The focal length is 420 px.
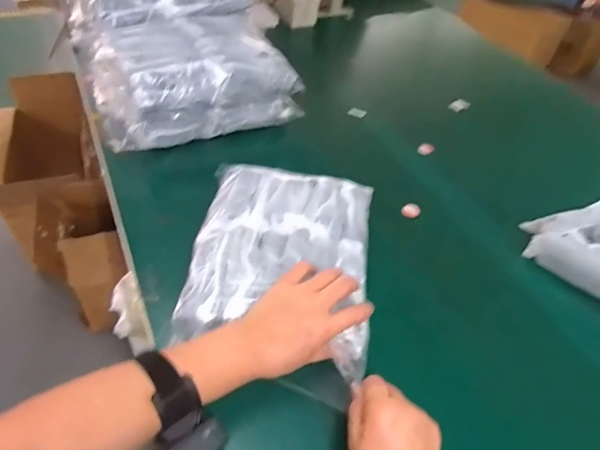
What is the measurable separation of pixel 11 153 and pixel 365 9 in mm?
1168

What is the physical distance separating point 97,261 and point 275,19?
2.539 ft

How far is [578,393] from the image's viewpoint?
54.9 cm

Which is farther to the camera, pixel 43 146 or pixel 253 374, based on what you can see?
pixel 43 146

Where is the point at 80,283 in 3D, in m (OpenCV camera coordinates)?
(-0.588, 0.156, 1.101)

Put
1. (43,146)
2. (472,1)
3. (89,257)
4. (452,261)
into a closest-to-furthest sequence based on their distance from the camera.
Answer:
1. (452,261)
2. (89,257)
3. (43,146)
4. (472,1)

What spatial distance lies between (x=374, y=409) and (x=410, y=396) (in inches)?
13.18

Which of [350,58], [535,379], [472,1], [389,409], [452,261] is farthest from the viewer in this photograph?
[472,1]

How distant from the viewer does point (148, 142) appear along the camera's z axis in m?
0.650

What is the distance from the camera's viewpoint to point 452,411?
24.97 inches

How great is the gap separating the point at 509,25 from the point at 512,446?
222.5 centimetres

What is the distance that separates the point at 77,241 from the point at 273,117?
24.95 inches

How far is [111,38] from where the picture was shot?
0.638 m

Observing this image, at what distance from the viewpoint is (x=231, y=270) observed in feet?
1.476

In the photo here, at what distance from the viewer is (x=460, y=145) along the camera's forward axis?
40.09 inches

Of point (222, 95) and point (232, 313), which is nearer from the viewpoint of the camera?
point (232, 313)

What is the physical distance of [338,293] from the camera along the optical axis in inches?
16.68

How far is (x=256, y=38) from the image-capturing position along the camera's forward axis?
710 mm

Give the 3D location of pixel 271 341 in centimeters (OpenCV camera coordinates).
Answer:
(-2.7, 10.8, 39.0)

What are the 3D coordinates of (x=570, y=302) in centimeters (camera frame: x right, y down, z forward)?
(37.4, 10.8, 60.8)

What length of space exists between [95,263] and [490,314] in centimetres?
95.3

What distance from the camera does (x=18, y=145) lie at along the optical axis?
1330 mm

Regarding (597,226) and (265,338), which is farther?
(597,226)
